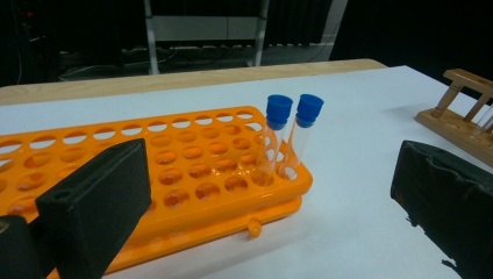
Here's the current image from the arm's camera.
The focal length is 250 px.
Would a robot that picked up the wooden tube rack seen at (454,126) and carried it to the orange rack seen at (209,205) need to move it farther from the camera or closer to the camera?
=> Closer
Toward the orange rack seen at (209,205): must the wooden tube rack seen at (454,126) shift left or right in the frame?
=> Left
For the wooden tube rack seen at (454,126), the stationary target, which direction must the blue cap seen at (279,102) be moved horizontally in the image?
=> Right
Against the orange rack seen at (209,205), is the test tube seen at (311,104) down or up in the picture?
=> Up
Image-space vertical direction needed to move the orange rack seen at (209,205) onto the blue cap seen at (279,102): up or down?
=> Up
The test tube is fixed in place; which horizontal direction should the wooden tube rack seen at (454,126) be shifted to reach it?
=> Left
